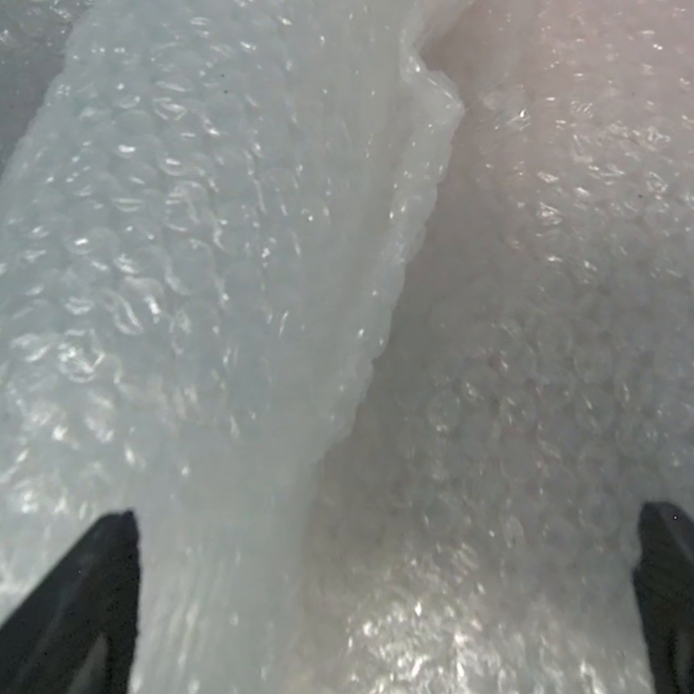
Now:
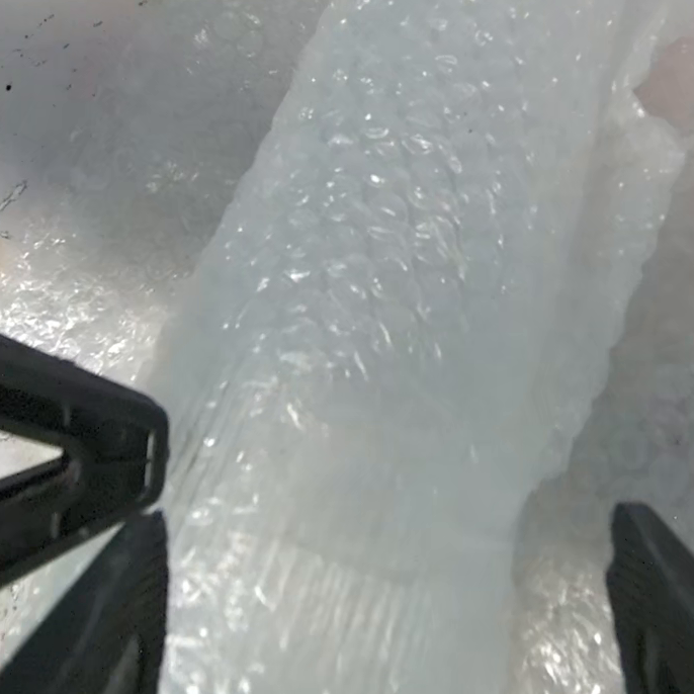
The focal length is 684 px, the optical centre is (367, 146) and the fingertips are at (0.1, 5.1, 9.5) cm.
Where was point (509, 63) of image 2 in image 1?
[272, 23]
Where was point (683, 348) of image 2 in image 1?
[492, 304]
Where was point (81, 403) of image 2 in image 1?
out of view
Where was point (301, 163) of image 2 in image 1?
[51, 141]
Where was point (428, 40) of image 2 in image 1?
[187, 5]
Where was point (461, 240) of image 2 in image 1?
[216, 203]
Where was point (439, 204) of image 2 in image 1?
[193, 169]
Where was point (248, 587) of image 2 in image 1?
out of view
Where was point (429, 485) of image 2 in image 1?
[180, 463]
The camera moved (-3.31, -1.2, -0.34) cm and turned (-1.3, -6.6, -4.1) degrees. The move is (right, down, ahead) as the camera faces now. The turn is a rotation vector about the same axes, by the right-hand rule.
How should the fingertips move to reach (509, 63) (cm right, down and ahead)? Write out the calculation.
Match in image 1: (272, 23)
Lens distortion: small
Without the rotation = (272, 23) rotated by (1.3, 6.6, 4.1) degrees = (361, 4)
Parallax in x = 361 - 509 = -148 px
Pixels from centre = 361 - 367 = -6 px
Depth = (focal length · move right - pixels from centre · move ahead) / parallax = (684 · (-3.31) - (-6) · (-0.34)) / (-148) = (-2264.04 - 2.04) / (-148) = -2266.08 / (-148) = 15.3 cm
Right of the camera ≈ 3.2 cm
Down from the camera ≈ -1.7 cm
From the fingertips = (right, down, depth) - fingertips = (3.2, -1.7, 15.3) - (0.1, 5.1, 9.5) = (3.1, -6.8, 5.8) cm
Between the fingers? no
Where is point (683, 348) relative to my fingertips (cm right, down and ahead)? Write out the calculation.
Match in image 1: (492, 304)
Lens distortion: small
Without the rotation = (492, 304) rotated by (1.3, 6.6, 4.1) degrees = (563, 303)
Parallax in x = 563 - 683 = -120 px
Pixels from centre = 563 - 367 = 196 px
Depth = (focal length · move right - pixels from centre · move ahead) / parallax = (684 · (-3.31) - 196 · (-0.34)) / (-120) = (-2264.04 - (-66.64)) / (-120) = -2197.4 / (-120) = 18.3 cm
Right of the camera ≈ 8.4 cm
Down from the camera ≈ 5.0 cm
From the fingertips = (right, down, depth) - fingertips = (8.4, 5.0, 18.3) - (0.1, 5.1, 9.5) = (8.3, -0.1, 8.8) cm
Between the fingers? no
